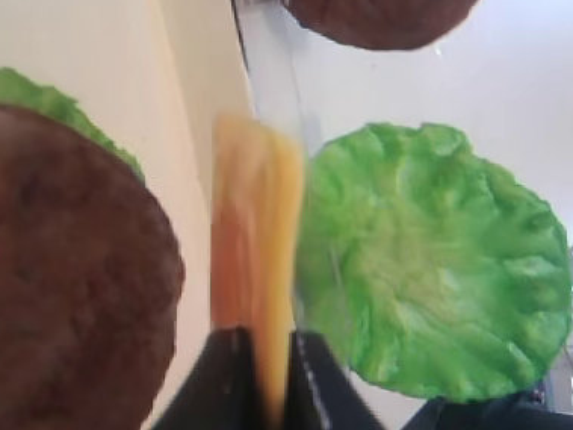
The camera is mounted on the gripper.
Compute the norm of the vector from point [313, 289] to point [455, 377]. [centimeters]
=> ~6.8 centimeters.
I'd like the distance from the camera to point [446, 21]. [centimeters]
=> ~25.3 centimeters.
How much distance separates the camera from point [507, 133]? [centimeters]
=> ~51.1 centimeters.
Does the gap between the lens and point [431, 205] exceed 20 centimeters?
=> Yes.
